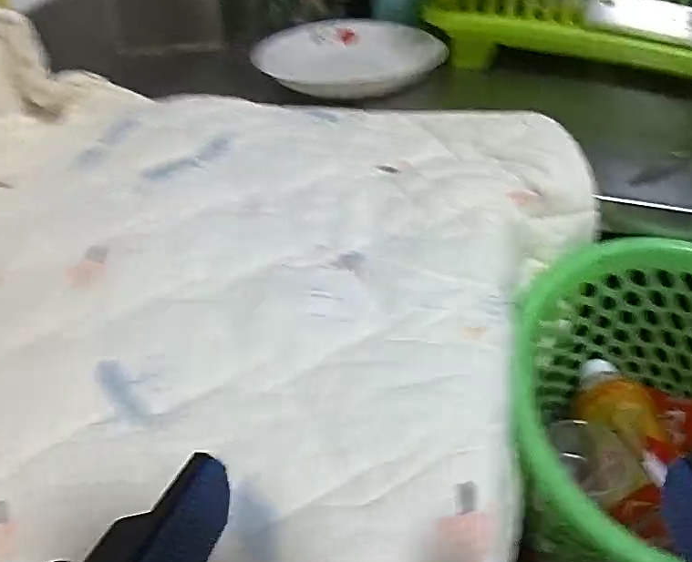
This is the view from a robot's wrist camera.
### What's the depth to the spot at pixel x=441, y=258? No need to be exact. Use a full sentence.
In this image, the depth of the spot at pixel x=441, y=258 is roughly 12in.

### Where along the depth axis is the spot at pixel x=257, y=140, counting from the camera? No need to be exact. Use a full sentence.
Measured from the camera, the spot at pixel x=257, y=140 is 17in away.

### i need the depth for the spot at pixel x=598, y=516
No need to be exact. Use a full sentence.
Looking through the camera, the spot at pixel x=598, y=516 is about 9in away.

